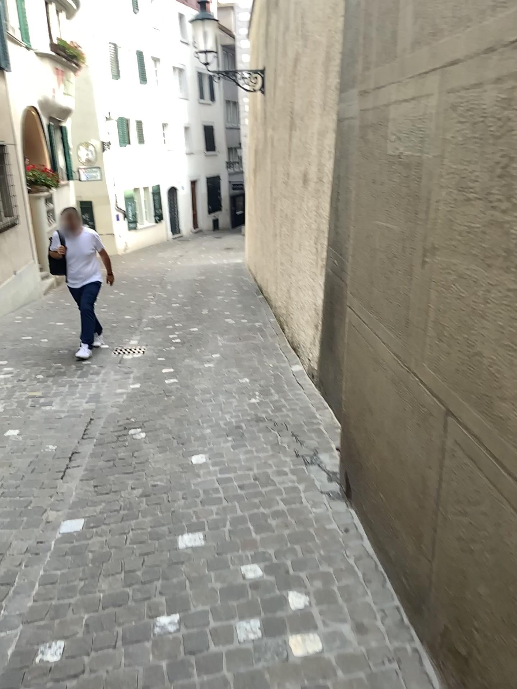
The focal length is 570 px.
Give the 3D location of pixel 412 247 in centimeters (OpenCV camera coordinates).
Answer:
(49, -28, 181)

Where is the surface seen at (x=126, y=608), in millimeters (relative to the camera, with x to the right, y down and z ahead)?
(-490, 1018, 2143)

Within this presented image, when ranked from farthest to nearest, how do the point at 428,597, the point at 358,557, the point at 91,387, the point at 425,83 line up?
the point at 91,387 → the point at 358,557 → the point at 428,597 → the point at 425,83

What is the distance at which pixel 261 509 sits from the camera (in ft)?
9.05

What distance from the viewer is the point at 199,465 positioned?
10.8 ft

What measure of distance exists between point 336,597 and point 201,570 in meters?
0.56

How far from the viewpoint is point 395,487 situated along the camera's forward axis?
6.76 ft

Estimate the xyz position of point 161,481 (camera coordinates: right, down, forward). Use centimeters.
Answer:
(-52, 79, 313)

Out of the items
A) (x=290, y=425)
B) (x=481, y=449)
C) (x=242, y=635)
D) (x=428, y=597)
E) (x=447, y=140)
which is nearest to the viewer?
(x=481, y=449)

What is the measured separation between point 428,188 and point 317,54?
3.03 m

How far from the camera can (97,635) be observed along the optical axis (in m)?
2.02

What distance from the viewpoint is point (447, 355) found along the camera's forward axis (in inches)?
62.0

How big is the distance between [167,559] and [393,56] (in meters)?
2.12

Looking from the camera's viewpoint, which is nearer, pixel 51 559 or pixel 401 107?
pixel 401 107

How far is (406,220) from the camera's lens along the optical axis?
6.04 feet

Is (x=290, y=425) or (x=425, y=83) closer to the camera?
(x=425, y=83)

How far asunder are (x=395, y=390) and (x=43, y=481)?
219cm

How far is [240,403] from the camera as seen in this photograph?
426 cm

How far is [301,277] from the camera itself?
488 cm

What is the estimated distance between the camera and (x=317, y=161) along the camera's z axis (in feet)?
13.9

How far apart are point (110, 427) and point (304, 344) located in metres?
1.76

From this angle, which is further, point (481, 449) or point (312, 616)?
point (312, 616)

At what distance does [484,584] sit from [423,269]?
34.5 inches
